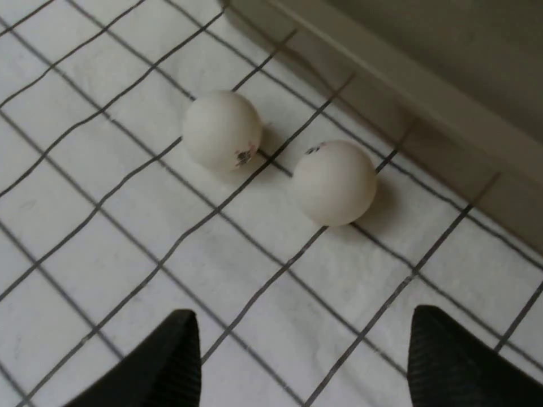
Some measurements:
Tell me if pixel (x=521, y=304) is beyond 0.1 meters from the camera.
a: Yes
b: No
a
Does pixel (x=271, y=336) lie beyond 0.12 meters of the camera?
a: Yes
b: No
a
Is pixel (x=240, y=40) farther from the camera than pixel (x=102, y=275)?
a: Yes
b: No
a
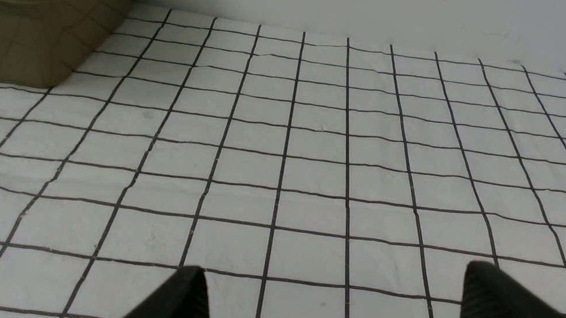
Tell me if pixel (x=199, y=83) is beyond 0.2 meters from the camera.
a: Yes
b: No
a
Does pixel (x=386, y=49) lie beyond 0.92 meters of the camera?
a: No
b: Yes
a
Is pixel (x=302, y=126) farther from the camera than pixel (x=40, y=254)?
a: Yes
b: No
a
